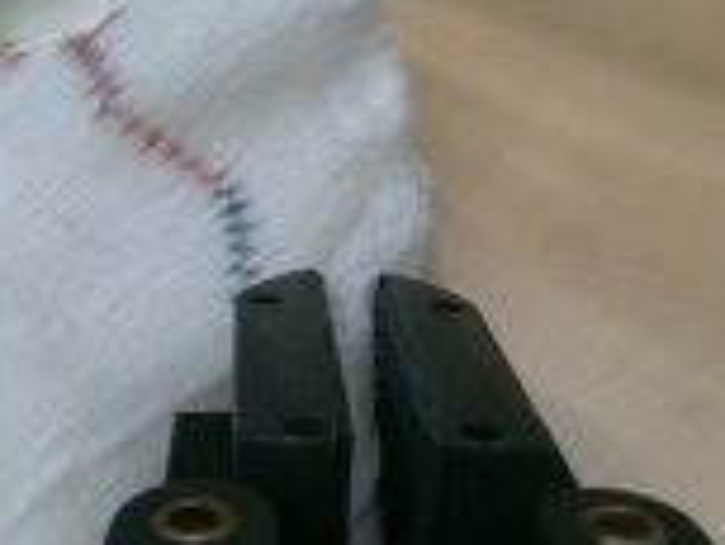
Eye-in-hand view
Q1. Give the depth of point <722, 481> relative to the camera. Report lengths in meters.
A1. ~0.114 m

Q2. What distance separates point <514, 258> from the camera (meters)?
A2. ~0.132 m

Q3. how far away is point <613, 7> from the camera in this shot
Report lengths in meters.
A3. ~0.155 m

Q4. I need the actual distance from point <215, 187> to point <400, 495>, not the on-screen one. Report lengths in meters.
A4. ~0.041 m

